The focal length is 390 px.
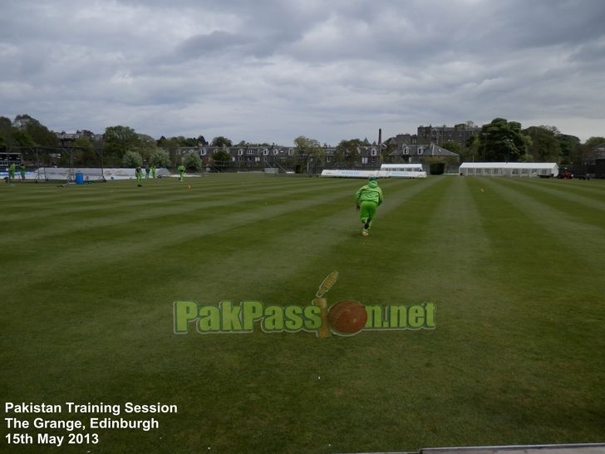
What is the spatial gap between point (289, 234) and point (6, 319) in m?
7.84

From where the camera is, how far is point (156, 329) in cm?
556

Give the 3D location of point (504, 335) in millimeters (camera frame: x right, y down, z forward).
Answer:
(2814, 1514, 5492)

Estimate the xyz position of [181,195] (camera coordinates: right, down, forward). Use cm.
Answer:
(-765, -197, 2488)

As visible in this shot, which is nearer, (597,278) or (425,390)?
(425,390)

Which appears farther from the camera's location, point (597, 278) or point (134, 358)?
point (597, 278)

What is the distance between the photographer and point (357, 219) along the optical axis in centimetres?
1627

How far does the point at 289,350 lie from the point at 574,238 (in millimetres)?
11800

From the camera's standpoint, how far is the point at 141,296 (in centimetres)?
682

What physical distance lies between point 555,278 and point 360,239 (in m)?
5.19

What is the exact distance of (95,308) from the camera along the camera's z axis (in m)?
6.22

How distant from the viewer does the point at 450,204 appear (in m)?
22.5

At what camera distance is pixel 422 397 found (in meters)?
4.02

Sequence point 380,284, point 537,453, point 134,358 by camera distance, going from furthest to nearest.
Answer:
point 380,284
point 134,358
point 537,453

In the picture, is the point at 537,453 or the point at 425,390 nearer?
the point at 537,453

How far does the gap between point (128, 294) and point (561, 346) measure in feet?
21.9

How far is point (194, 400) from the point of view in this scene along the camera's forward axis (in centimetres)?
393

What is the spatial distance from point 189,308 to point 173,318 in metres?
0.38

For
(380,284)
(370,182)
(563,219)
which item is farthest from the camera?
(563,219)

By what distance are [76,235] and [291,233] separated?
6.43 metres

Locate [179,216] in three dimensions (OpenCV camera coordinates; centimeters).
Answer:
(-494, -42, 1584)

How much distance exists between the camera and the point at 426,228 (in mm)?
14461

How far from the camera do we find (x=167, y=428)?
3535 millimetres
